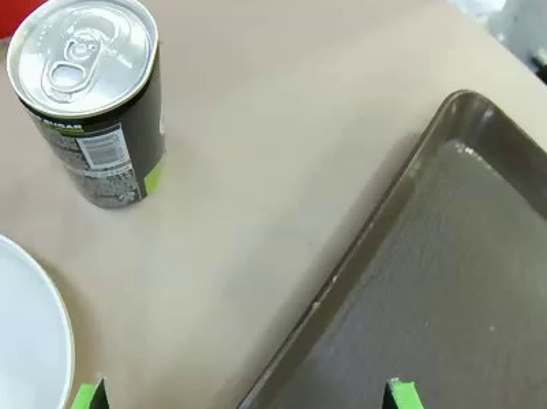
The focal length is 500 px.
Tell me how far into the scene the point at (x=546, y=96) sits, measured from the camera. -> 13.1 inches
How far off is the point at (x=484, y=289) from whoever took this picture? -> 10.9 inches
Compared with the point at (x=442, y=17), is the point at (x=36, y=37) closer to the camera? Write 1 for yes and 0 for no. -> 1
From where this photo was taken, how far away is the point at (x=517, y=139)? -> 11.4 inches
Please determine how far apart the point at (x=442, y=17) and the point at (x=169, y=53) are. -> 7.7 inches
